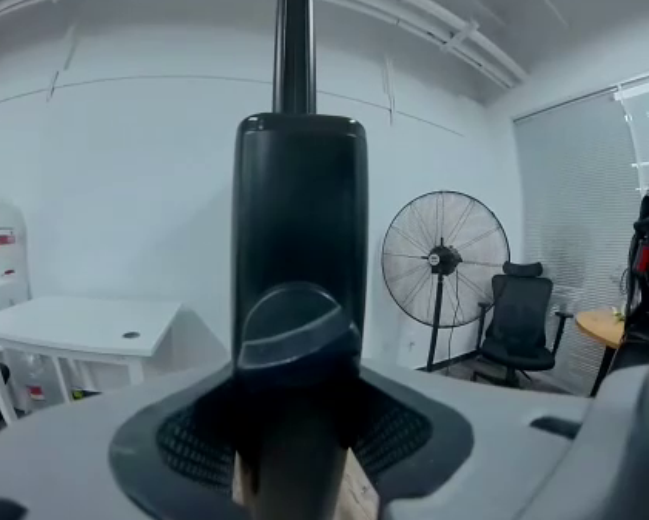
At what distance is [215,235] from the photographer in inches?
49.67

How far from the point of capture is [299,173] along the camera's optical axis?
0.256 ft

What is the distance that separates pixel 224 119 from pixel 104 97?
2.801 feet

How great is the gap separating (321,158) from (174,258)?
4.607 feet

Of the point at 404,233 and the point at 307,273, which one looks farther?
the point at 404,233

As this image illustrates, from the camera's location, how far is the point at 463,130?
1.959 m

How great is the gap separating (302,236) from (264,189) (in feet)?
0.072

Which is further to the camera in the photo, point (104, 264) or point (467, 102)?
point (467, 102)

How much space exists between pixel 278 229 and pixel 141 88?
1797mm

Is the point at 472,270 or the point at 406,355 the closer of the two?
the point at 472,270

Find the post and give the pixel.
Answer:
[299, 320]

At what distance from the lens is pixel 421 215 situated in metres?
1.426

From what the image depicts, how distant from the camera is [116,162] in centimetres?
99.4

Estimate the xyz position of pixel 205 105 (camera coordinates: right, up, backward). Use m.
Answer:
(-0.718, 0.967, -1.157)

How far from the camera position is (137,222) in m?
1.086

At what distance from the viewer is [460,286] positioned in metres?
1.400

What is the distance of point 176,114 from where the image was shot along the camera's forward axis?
1.098m

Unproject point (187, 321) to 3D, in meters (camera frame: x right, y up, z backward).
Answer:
(-0.816, -0.386, -1.238)
